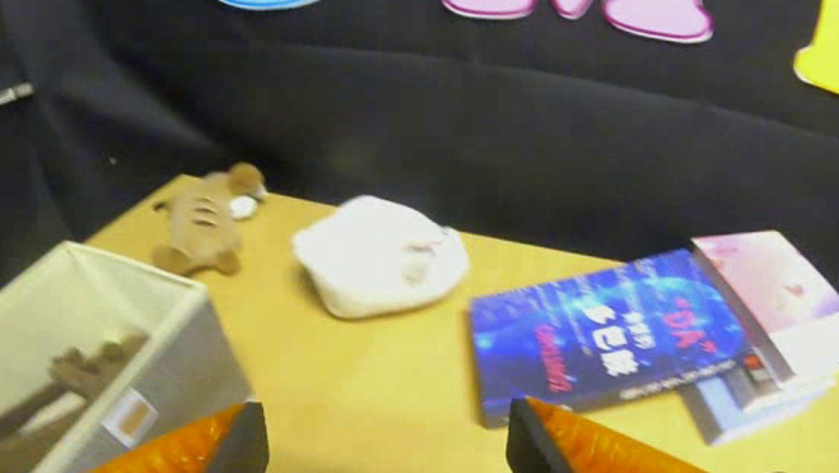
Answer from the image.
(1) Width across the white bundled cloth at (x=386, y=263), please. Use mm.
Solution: 152 mm
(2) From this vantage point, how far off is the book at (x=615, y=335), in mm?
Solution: 431 mm
